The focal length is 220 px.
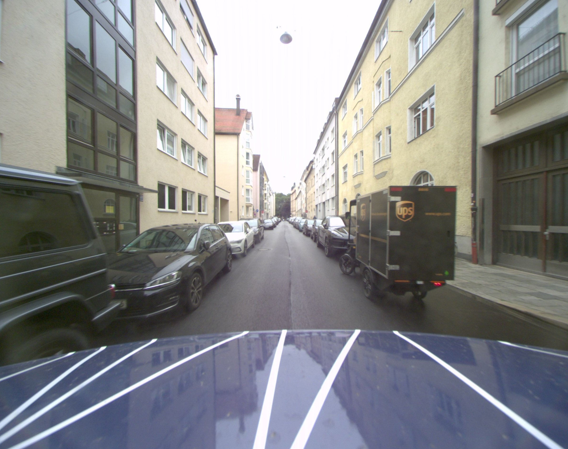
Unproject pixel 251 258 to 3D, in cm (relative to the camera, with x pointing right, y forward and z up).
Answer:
(-136, 916, -141)

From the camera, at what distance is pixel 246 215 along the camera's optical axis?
31.7m

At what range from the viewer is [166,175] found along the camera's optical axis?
33.9 feet

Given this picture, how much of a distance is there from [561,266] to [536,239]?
74cm

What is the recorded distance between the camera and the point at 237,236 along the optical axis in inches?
354

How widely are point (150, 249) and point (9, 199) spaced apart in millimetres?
3827

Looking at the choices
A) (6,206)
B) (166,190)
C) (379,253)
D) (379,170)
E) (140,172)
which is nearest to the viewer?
(6,206)

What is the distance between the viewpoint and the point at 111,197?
7.87m

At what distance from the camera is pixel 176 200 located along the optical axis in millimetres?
11350

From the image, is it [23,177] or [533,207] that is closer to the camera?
[23,177]

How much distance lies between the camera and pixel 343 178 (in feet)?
72.6

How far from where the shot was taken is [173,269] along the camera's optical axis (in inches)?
140

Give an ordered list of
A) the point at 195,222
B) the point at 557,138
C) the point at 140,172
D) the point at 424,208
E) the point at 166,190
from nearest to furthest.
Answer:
1. the point at 424,208
2. the point at 557,138
3. the point at 140,172
4. the point at 166,190
5. the point at 195,222

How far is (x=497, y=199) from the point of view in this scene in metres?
6.36

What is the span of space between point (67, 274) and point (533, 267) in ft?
29.7

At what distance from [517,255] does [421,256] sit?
528cm

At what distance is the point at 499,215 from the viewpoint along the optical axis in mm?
6332

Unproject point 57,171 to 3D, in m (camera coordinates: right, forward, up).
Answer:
(-5.66, 5.41, 1.32)

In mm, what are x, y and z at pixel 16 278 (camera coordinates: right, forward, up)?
(-1850, 1507, -373)

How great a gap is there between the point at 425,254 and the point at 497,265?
218 inches

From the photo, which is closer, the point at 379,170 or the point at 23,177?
the point at 23,177

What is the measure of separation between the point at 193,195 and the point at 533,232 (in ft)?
47.9

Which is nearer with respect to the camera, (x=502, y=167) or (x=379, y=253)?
(x=379, y=253)
